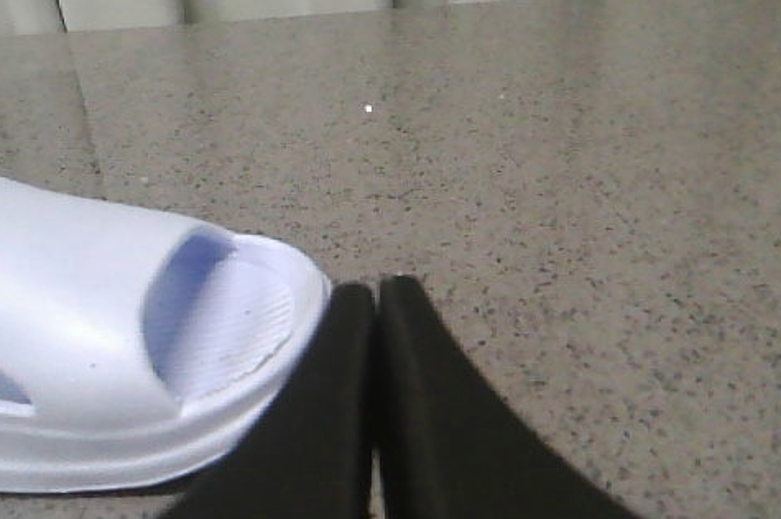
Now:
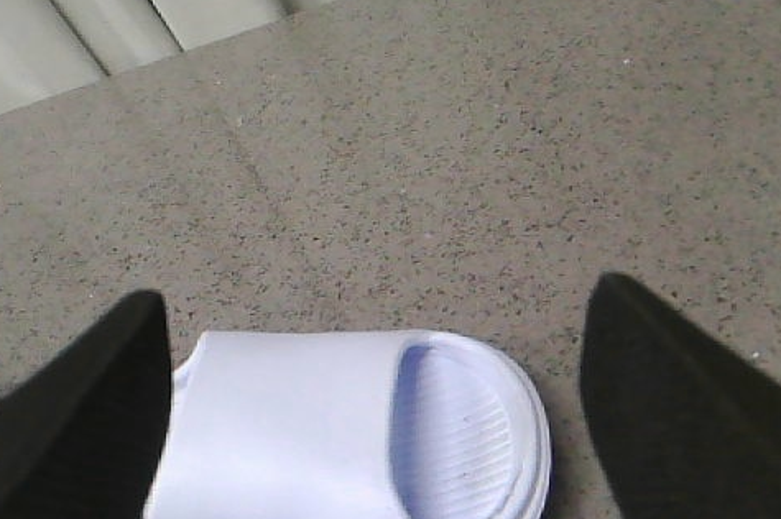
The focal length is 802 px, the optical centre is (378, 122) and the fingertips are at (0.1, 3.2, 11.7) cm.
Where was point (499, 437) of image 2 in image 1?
[278, 322]
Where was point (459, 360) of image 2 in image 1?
[260, 262]
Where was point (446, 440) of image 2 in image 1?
[218, 331]
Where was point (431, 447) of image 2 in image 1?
[199, 336]
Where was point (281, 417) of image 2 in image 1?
[32, 250]
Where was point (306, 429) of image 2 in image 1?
[57, 265]
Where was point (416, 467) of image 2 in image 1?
[177, 344]
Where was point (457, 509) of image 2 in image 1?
[208, 378]
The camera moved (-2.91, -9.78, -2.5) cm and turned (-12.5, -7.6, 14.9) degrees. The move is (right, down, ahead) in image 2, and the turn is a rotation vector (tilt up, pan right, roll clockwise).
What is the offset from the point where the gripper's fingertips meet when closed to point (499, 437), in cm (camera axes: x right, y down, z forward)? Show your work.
Same point in image 1: (278, 322)
Lens distortion: small
Corrected for the turn = (278, 322) rotated by (12.5, 7.6, -14.9) degrees = (416, 149)
Disparity in y = 149 − 437 = -288 px
Pixels from centre = 149 − 122 = 27 px
Depth = (focal length × move down − pixels from centre × move ahead) / disparity = (802 × (-9.78) − 27 × (-2.5)) / (-288) = (-7843.56 − (-67.5)) / (-288) = -7776.06 / (-288) = 27.0 cm
Right of the camera = (x − centre x) × depth / focal length = (499 − 378) × 27.0 / 802 = 4.1 cm
Down from the camera = (y − centre y) × depth / focal length = (437 − 122) × 27.0 / 802 = 10.6 cm
From the fingertips = (right, down, depth) − fingertips = (4.1, 10.6, 27.0) − (0.1, 3.2, 11.7) = (4.0, 7.4, 15.3) cm
Between the fingers? no
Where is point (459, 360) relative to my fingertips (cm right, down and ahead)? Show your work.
Same point in image 1: (260, 262)
Lens distortion: small
Corrected for the turn = (260, 262) rotated by (12.5, 7.6, -14.9) degrees = (384, 98)
Disparity in y = 98 − 360 = -262 px
Pixels from centre = 98 − 122 = -24 px
Depth = (focal length × move down − pixels from centre × move ahead) / disparity = (802 × (-9.78) − (-24) × (-2.5)) / (-262) = (-7843.56 − 60) / (-262) = -7903.56 / (-262) = 30.2 cm
Right of the camera = (x − centre x) × depth / focal length = (459 − 378) × 30.2 / 802 = 3.1 cm
Down from the camera = (y − centre y) × depth / focal length = (360 − 122) × 30.2 / 802 = 9.0 cm
From the fingertips = (right, down, depth) − fingertips = (3.1, 9.0, 30.2) − (0.1, 3.2, 11.7) = (3.0, 5.8, 18.5) cm
Between the fingers? no
